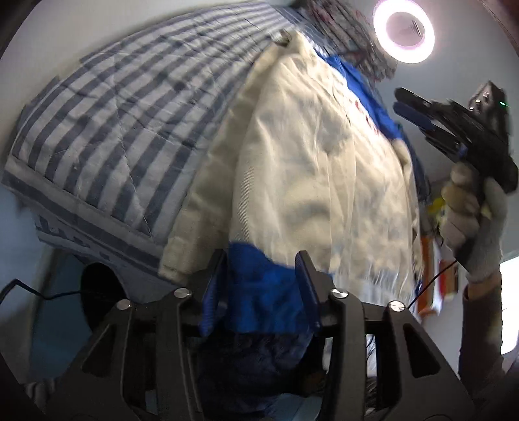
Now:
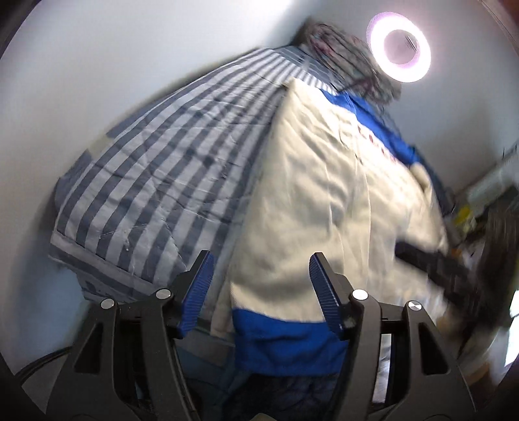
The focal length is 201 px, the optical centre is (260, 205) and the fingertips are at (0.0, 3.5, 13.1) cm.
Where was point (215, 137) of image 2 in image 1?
[191, 66]
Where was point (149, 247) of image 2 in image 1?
[99, 166]
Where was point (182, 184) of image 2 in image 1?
[147, 104]
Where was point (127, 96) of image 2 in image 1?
[108, 24]
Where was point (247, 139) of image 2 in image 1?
[225, 72]
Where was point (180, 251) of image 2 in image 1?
[132, 171]
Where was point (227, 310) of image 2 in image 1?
[184, 243]
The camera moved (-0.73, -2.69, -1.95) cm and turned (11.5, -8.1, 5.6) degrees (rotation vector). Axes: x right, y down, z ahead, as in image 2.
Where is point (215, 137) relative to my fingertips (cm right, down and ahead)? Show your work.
In image 1: (191, 66)
Lens distortion: too large to triangulate
Depth ≈ 22.2 cm
Right of the camera ≈ -5.2 cm
Down from the camera ≈ -7.9 cm
From the fingertips = (right, down, depth) − fingertips = (-5.2, -7.9, 22.2) − (0.0, 3.5, 13.1) = (-5.2, -11.4, 9.1) cm
Between the fingers? no
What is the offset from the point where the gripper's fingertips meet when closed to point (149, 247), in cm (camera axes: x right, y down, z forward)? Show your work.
In image 1: (99, 166)
Lens distortion: too large to triangulate
Depth ≈ 13.6 cm
Right of the camera ≈ -8.6 cm
Down from the camera ≈ 3.3 cm
From the fingertips = (right, down, depth) − fingertips = (-8.6, 3.3, 13.6) − (0.0, 3.5, 13.1) = (-8.6, -0.2, 0.5) cm
Between the fingers? no
